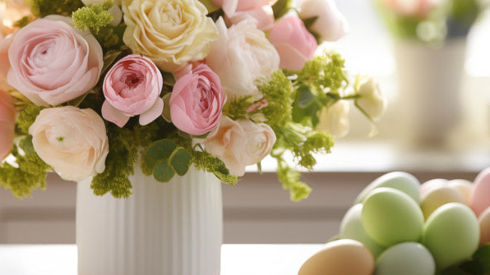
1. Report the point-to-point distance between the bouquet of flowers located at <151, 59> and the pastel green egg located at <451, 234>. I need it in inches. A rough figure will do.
11 inches
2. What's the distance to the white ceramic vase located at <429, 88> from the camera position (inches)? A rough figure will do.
75 inches
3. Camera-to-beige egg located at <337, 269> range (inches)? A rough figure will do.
37 inches
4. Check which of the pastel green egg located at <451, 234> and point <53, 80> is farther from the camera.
the pastel green egg located at <451, 234>
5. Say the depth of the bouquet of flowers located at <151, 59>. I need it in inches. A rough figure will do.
34 inches
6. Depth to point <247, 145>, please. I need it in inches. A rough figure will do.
34 inches
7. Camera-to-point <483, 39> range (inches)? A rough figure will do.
84 inches
